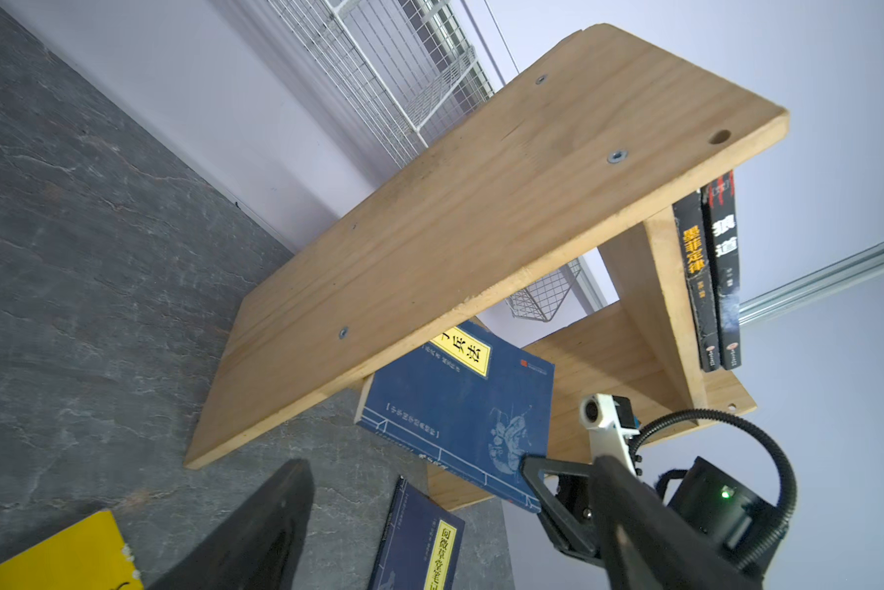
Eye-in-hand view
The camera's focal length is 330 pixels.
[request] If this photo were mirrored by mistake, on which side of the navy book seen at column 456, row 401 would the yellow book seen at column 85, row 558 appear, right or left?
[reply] Right
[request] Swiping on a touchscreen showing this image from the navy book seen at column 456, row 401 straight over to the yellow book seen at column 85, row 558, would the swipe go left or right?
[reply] Left
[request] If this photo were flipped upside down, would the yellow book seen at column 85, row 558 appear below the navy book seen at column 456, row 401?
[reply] No
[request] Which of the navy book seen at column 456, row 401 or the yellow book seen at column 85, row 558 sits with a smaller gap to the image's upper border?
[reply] The navy book
